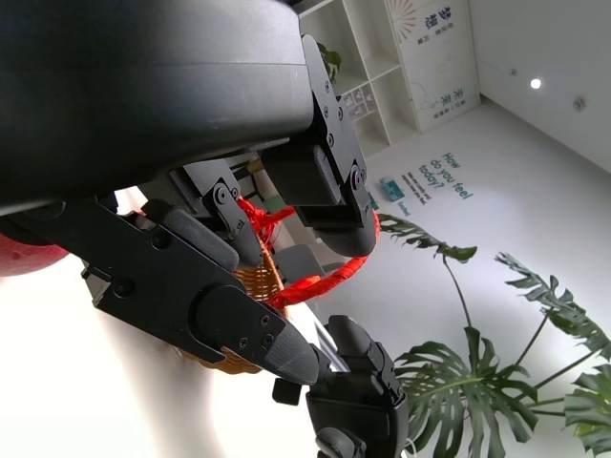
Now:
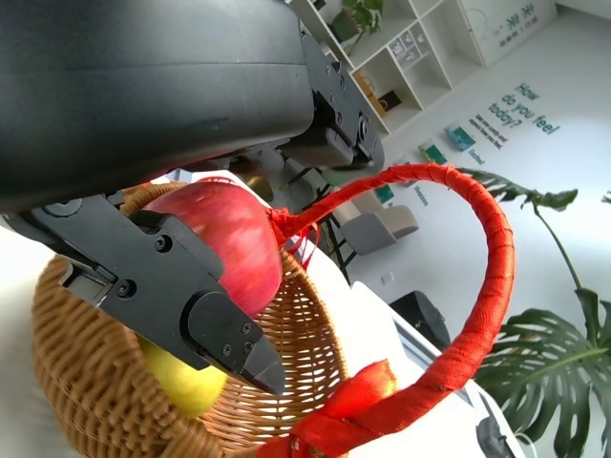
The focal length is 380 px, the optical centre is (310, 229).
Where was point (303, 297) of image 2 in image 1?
[265, 268]
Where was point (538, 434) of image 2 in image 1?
[422, 445]
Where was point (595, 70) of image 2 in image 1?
[503, 153]
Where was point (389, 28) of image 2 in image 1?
[344, 83]
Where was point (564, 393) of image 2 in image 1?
[446, 411]
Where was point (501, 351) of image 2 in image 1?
[402, 375]
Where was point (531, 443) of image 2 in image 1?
[415, 452]
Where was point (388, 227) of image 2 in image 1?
[319, 260]
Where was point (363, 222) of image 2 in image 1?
[296, 252]
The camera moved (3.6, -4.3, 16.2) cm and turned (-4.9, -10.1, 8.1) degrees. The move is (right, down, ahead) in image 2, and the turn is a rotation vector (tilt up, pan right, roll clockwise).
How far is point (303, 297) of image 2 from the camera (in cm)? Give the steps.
Same point in image 1: (265, 268)
Lens distortion: small
Without the rotation = (265, 268) rotated by (4.9, 10.1, -8.1) degrees = (336, 236)
Parallax in y = 236 - 297 = -61 px
Pixels from centre = 236 - 229 = 7 px
Depth = (focal length · move down - pixels from centre · move ahead) / parallax = (380 · (-4.3) - 7 · 16.2) / (-61) = (-1634 - 113.4) / (-61) = -1747.4 / (-61) = 28.6 cm
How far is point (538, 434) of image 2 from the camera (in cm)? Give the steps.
Same point in image 1: (422, 445)
Lens distortion: small
Without the rotation = (422, 445) rotated by (4.9, 10.1, -8.1) degrees = (522, 396)
Parallax in y = 396 - 434 = -38 px
Pixels from centre = 396 - 229 = 167 px
Depth = (focal length · move down - pixels from centre · move ahead) / parallax = (380 · (-4.3) - 167 · 16.2) / (-38) = (-1634 - 2705.4) / (-38) = -4339.4 / (-38) = 114.2 cm
